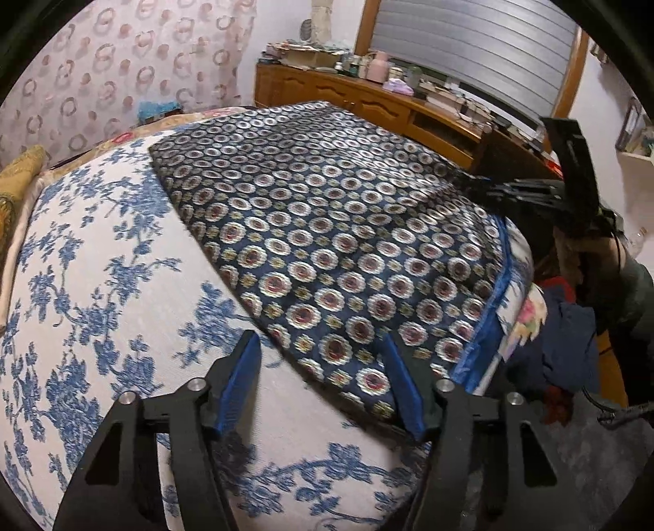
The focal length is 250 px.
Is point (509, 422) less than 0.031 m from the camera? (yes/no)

no

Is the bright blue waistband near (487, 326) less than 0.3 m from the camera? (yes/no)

yes

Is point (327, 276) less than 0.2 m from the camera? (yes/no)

yes

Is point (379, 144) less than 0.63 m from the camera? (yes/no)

yes

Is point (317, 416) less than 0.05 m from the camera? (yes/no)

no

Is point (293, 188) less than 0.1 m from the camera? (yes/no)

no

